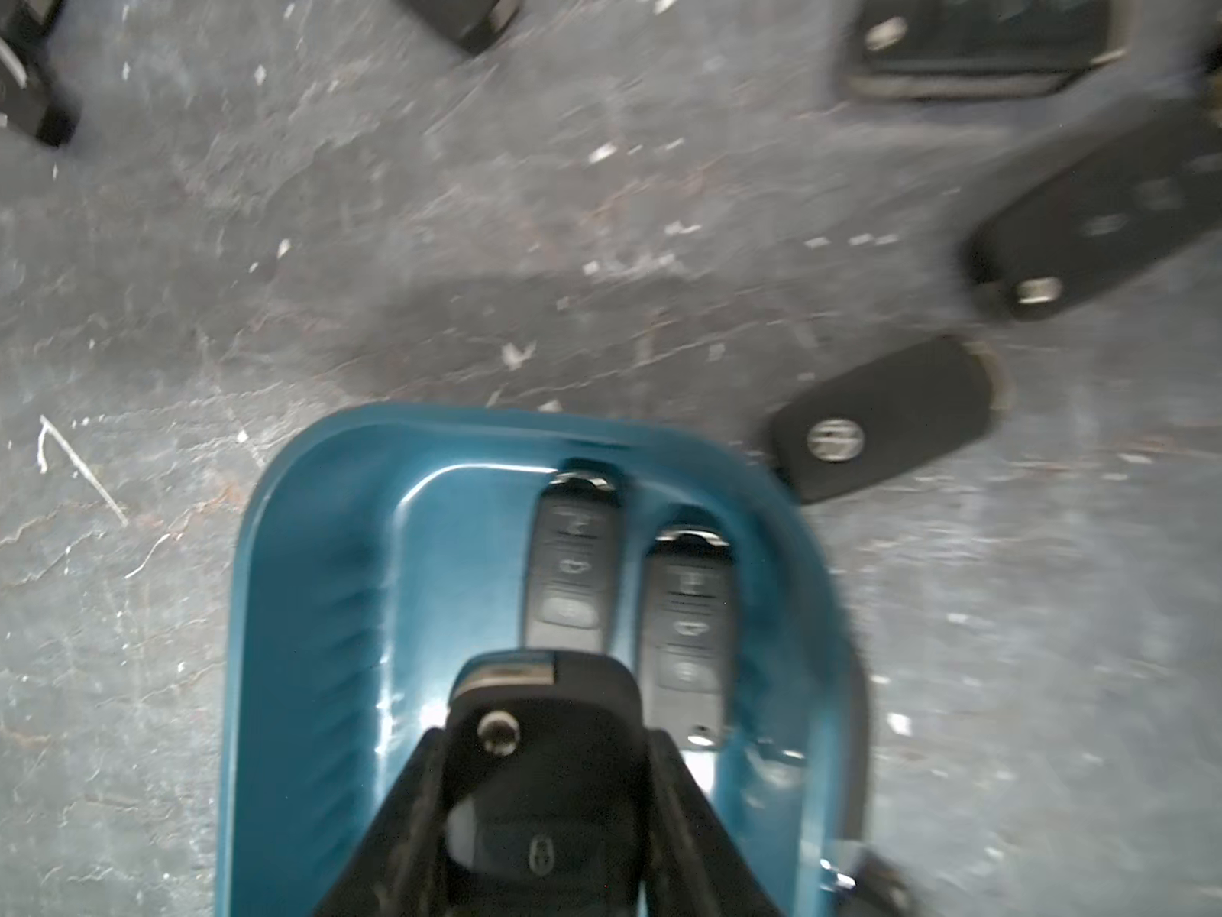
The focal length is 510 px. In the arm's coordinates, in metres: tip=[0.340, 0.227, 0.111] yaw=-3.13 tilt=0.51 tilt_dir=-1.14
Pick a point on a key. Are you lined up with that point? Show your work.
Key: pixel (573, 571)
Where the gripper would land: (557, 752)
Offset right in the picture ≈ -0.012 m (measured parallel to the ground, though from here the point appears right of the landing spot)
Offset up in the picture ≈ 0.015 m
Picture right, in the arm's axes = (cos(yaw), sin(yaw)) = (cos(-3.13), sin(-3.13)) = (-1.000, -0.012)
Picture up, in the arm's axes = (-sin(yaw), cos(yaw)) = (0.012, -1.000)
Move = offset right * picture right + offset up * picture up = -0.012 * (-1.000, -0.012) + 0.015 * (0.012, -1.000) = (0.012, -0.015) m
Goal = tip + move = (0.340, 0.227) + (0.012, -0.015) = (0.352, 0.212) m
Length of the move = sqrt(0.012^2 + (-0.015)^2) = 0.019 m
Lined up (within 0.02 m)? 0.019 < 0.02, so yes
